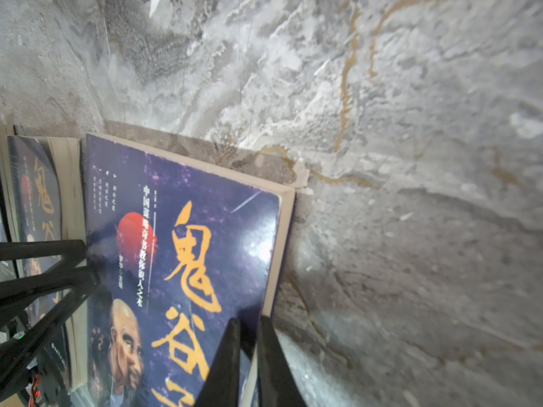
Point (x=349, y=323) is how far from the camera (millimeters)?
roughly 90 mm
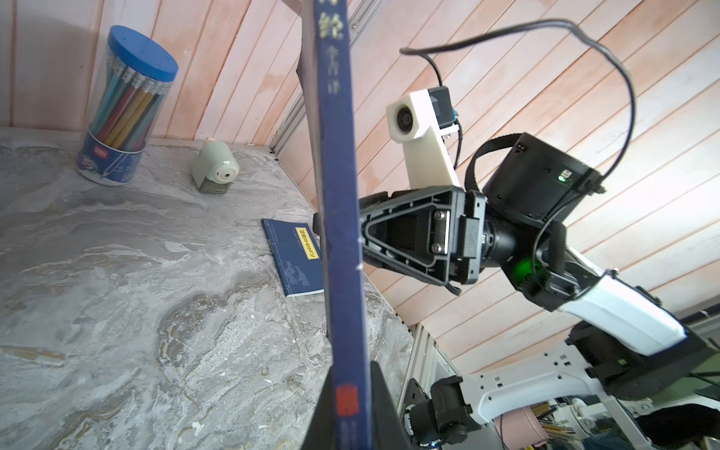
Point (x=390, y=313) is how far from the camera (millimeters)?
roughly 719 mm
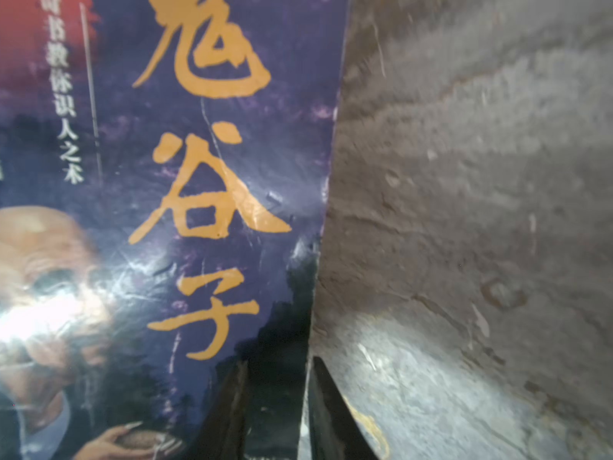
Point (x=484, y=168) is how far from the camera (millimeters)?
roughly 119 mm
